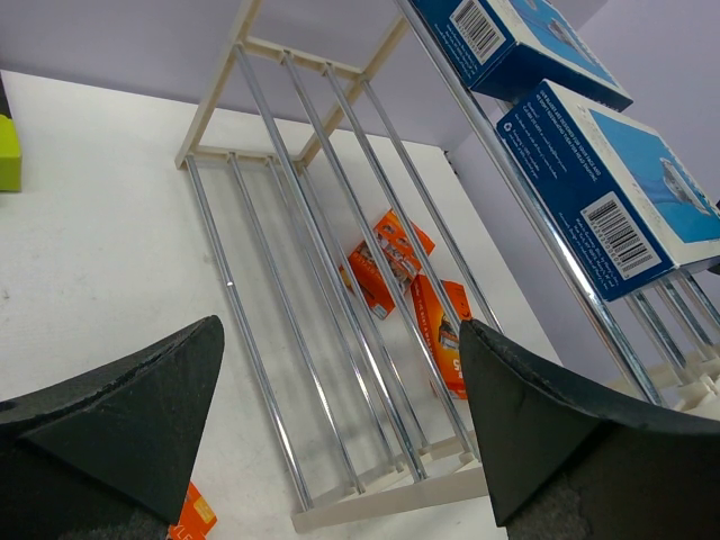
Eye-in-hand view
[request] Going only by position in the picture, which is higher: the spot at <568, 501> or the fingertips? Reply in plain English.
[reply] The fingertips are higher in the picture.
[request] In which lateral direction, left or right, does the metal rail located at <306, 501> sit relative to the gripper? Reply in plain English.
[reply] Left for the metal rail located at <306, 501>.
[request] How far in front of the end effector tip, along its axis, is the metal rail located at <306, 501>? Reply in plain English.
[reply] Something like 1.6 centimetres.
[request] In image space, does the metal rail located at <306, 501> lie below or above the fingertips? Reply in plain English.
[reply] The metal rail located at <306, 501> appears below the fingertips in the 2D image.
